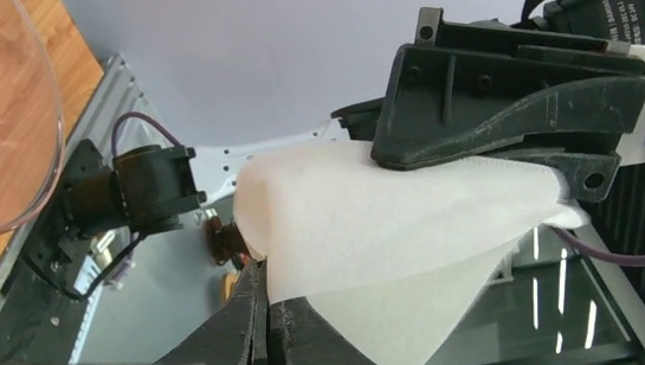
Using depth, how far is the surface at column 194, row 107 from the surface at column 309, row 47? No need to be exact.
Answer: The 3D distance between the surface at column 194, row 107 and the surface at column 309, row 47 comes to 8 inches.
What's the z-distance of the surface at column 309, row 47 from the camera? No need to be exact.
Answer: The scene depth at the surface at column 309, row 47 is 31 inches.
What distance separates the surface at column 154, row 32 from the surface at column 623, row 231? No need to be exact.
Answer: The real-world distance between the surface at column 154, row 32 and the surface at column 623, row 231 is approximately 175 inches.
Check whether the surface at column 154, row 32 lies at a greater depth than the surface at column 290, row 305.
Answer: Yep.
